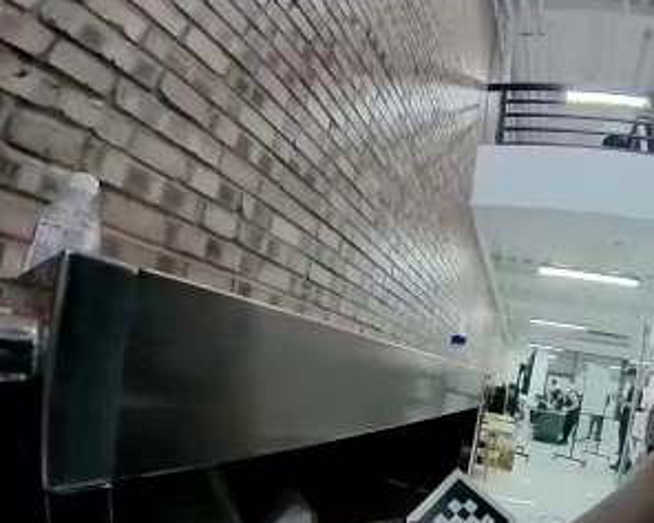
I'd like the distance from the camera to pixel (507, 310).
4.54m.
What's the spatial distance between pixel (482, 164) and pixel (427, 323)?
1.64m.
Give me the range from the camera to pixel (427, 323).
1.93m.
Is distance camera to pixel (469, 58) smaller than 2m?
No.
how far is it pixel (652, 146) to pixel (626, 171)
0.61m.
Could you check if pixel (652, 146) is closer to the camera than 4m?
Yes.
